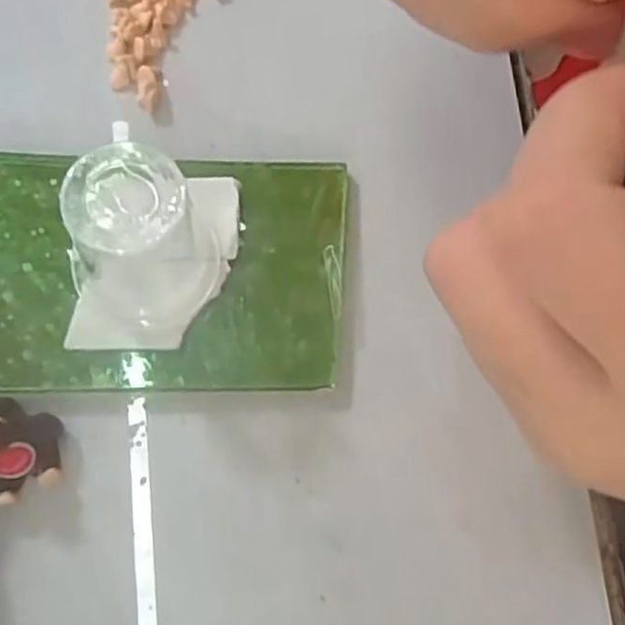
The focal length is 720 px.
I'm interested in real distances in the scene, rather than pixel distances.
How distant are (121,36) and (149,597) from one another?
0.521ft

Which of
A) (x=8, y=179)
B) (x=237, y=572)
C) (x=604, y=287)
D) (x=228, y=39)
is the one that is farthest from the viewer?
(x=228, y=39)

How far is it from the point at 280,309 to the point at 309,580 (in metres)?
0.070

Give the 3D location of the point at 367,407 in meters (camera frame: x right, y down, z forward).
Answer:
(0.014, 0.026, 0.189)

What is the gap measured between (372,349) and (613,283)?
0.089 metres

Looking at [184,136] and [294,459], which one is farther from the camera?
[184,136]

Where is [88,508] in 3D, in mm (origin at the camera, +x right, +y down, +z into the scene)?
(-58, 51, 176)

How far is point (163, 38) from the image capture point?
0.219 meters

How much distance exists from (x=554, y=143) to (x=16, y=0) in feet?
0.589

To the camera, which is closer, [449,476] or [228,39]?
[449,476]

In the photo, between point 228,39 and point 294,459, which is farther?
point 228,39

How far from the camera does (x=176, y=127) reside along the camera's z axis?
209 millimetres

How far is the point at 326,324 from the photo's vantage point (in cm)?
19.1

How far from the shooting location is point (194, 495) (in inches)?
7.02

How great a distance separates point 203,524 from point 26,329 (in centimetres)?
6.8

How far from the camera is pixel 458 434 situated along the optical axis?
18.8 centimetres

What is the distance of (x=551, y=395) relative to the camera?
13.1 cm

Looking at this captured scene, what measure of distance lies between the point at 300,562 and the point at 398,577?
2.5 cm

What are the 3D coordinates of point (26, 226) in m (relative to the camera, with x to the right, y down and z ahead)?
(-0.078, -0.023, 0.193)

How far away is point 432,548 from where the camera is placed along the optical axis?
0.597ft

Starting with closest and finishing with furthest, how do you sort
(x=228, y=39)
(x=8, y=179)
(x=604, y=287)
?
(x=604, y=287), (x=8, y=179), (x=228, y=39)

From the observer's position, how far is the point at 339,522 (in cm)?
18.0

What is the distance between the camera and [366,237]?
0.203 metres
